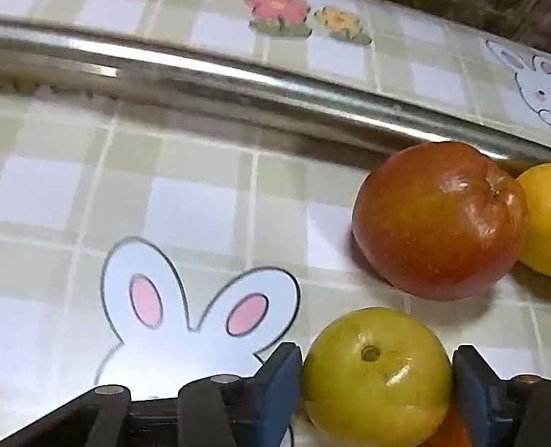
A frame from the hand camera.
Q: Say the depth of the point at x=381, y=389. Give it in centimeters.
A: 13.5
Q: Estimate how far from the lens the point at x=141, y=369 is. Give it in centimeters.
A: 16.8
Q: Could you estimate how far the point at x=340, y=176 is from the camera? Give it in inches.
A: 9.2
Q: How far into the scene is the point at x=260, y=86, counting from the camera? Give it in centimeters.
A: 22.1
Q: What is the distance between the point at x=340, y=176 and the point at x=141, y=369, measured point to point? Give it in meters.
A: 0.121
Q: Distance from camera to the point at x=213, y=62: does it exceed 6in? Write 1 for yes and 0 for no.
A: 1
